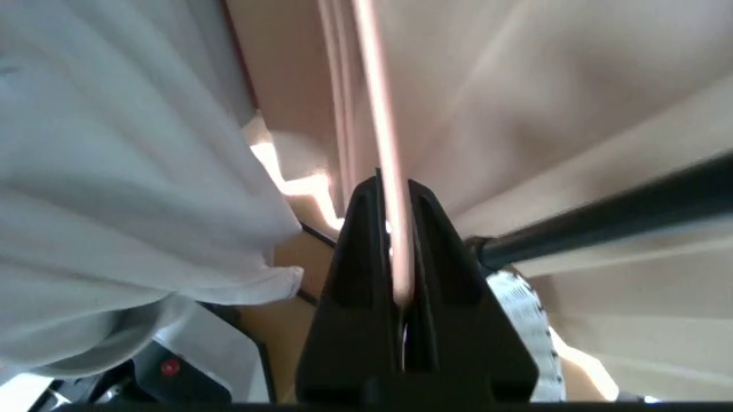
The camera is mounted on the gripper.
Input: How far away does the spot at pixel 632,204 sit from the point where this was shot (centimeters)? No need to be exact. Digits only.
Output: 15
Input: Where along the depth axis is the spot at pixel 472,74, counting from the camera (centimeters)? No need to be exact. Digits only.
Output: 45
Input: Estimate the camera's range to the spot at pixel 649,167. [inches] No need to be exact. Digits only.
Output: 16
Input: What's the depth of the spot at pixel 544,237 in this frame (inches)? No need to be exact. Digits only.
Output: 8
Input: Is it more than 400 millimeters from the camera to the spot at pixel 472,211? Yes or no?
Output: yes
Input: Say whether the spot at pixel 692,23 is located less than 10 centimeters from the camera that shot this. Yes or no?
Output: no
